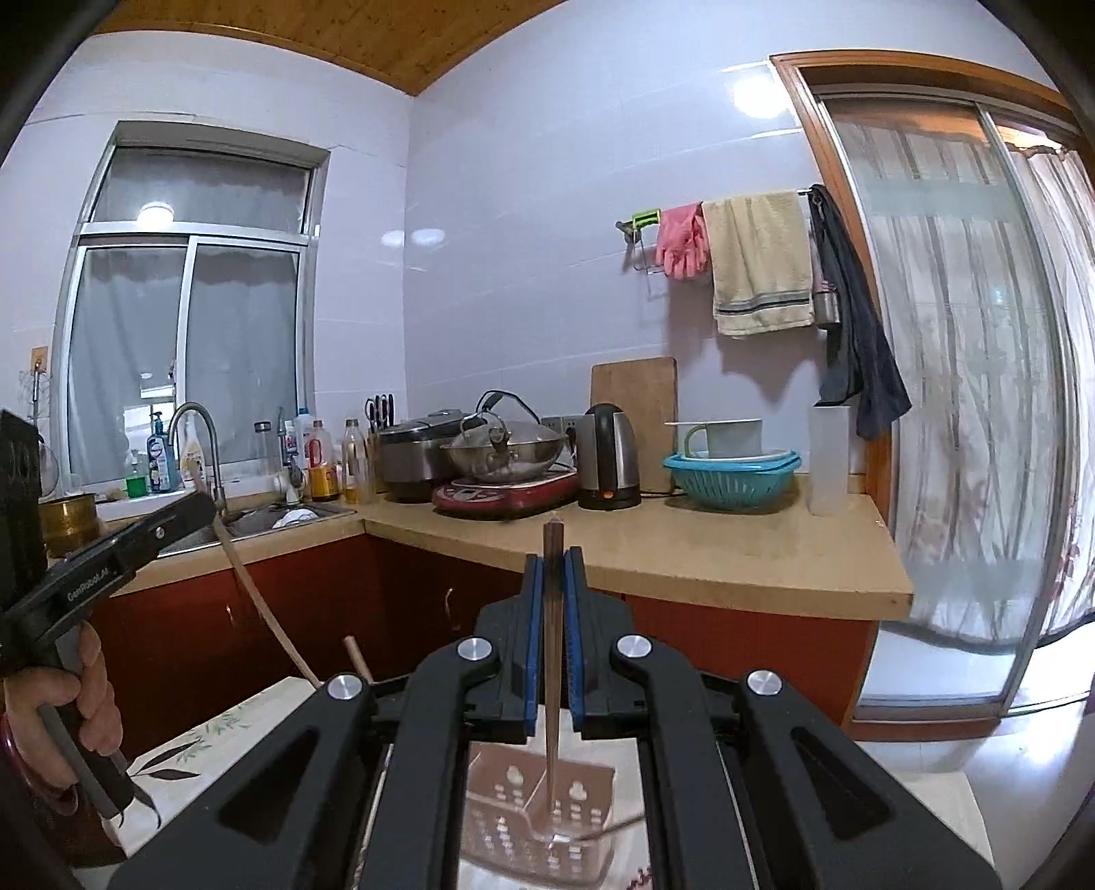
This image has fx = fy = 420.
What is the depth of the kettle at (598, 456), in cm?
94.5
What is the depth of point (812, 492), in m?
0.703
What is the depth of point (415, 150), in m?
1.600
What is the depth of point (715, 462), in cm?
76.1
